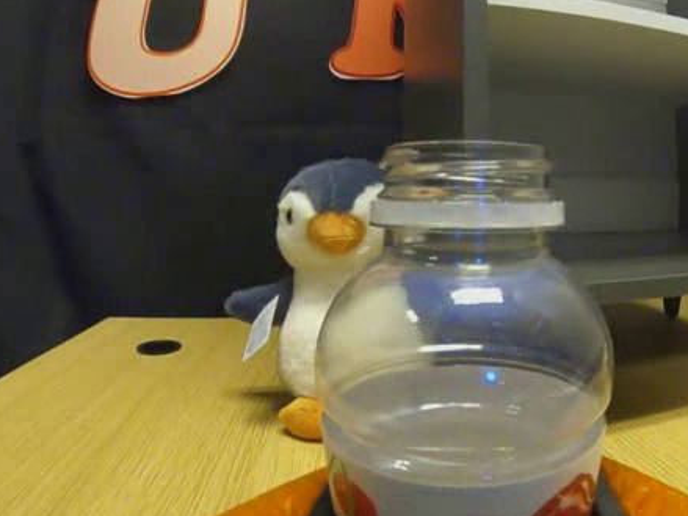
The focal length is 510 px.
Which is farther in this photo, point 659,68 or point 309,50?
point 309,50

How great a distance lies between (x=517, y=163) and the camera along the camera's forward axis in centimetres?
9.6

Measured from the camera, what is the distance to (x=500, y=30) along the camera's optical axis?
31.2 centimetres

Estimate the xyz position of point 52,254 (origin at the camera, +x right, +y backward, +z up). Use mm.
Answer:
(-531, -785, 0)

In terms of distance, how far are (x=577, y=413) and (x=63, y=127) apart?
0.895 meters

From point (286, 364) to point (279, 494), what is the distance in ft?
0.874

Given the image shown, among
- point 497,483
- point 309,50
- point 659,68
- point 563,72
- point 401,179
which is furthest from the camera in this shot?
point 309,50

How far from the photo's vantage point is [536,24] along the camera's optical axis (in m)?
0.290

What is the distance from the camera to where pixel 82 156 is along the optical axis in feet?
2.446

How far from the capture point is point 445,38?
29.8 centimetres

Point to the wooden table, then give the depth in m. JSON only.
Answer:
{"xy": [90, 436], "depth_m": 0.354}

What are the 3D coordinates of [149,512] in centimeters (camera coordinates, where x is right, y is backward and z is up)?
(-13.6, -26.5, -18.1)

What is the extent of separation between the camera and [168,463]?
32.7 cm

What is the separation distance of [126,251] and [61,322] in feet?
0.703

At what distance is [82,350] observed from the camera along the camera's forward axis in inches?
22.36

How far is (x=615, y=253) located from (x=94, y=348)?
61.4 centimetres

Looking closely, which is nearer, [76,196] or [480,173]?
[480,173]

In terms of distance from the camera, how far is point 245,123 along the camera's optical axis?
28.09 inches
